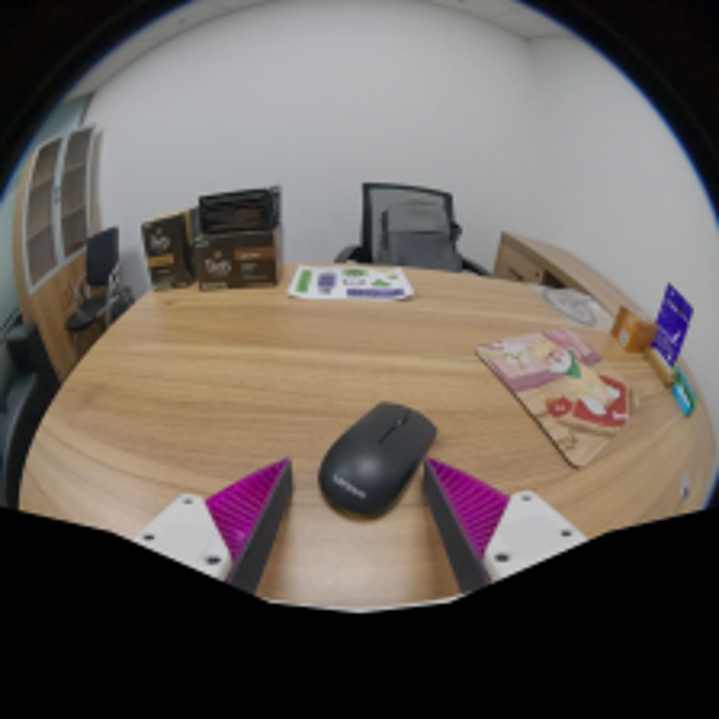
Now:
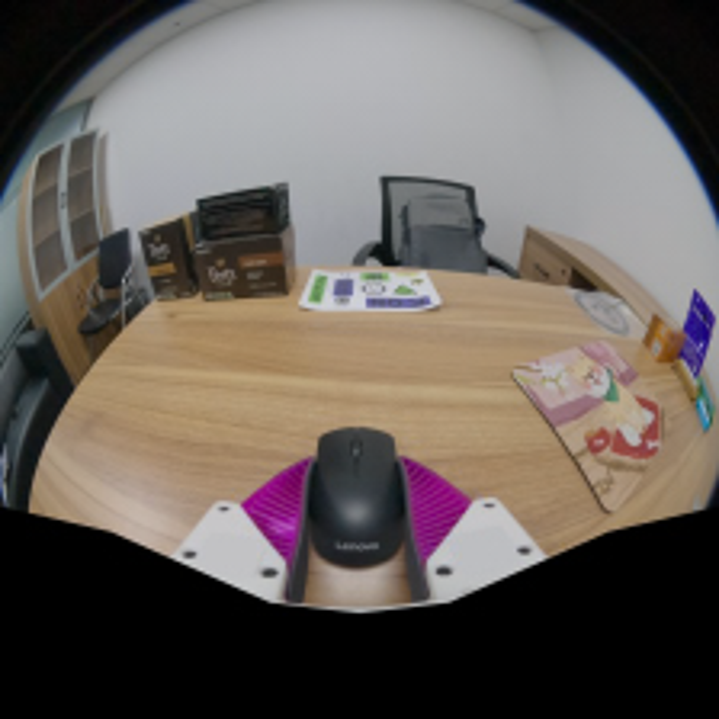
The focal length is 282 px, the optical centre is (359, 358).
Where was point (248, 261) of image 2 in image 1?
[243, 254]
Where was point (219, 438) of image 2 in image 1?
[220, 397]
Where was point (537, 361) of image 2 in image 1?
[499, 341]
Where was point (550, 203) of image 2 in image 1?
[527, 210]
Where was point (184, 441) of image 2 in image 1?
[187, 401]
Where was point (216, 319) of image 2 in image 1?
[212, 305]
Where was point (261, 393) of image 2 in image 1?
[256, 362]
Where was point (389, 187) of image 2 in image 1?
[370, 194]
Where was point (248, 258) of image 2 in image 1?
[243, 251]
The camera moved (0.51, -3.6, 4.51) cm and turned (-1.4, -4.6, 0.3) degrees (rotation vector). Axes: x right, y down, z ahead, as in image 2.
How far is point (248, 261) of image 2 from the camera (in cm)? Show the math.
Match in image 1: (243, 254)
Lens distortion: too large to triangulate
Depth ~ 37.0 cm
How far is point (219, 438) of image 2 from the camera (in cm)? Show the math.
Match in image 1: (220, 397)
Lens distortion: too large to triangulate
Depth ~ 21.5 cm
